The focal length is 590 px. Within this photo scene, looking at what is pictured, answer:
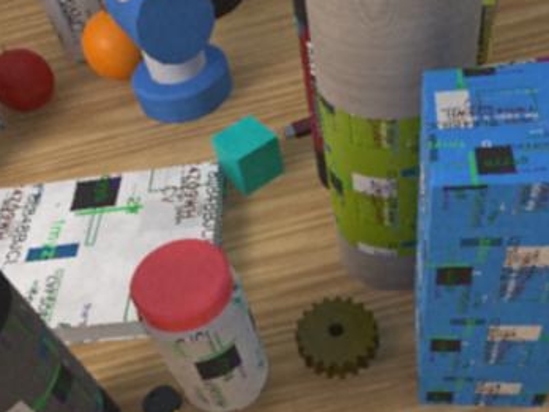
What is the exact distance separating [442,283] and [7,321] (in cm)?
20.2

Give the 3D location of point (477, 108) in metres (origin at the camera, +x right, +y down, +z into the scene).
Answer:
(0.084, -0.040, 0.249)

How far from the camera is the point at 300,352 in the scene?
0.390 m

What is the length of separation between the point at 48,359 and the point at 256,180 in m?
0.258

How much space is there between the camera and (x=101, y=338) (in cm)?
43.3

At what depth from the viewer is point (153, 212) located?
19.15 inches

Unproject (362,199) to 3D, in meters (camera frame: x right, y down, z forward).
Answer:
(0.054, -0.003, 0.364)

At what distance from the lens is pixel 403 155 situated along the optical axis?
0.329 metres

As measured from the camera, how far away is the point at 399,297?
41.7 centimetres

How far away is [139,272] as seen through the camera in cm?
31.9

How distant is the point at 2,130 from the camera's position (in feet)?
2.134

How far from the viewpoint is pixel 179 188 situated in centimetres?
50.1

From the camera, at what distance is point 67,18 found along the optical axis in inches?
26.47

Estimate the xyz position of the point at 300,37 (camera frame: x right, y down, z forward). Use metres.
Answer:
(0.018, -0.114, 0.414)
